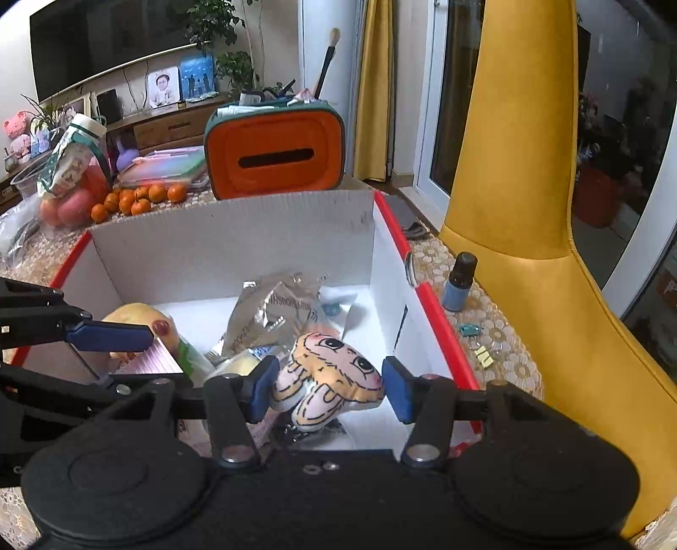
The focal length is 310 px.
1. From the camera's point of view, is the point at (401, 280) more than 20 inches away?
no
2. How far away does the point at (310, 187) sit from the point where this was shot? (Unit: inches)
17.0 inches
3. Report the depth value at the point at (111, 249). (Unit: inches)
9.9 inches
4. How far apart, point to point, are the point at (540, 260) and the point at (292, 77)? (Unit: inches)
65.8 inches
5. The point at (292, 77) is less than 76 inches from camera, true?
yes
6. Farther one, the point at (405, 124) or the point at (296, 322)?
the point at (405, 124)
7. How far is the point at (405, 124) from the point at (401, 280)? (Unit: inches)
57.9 inches
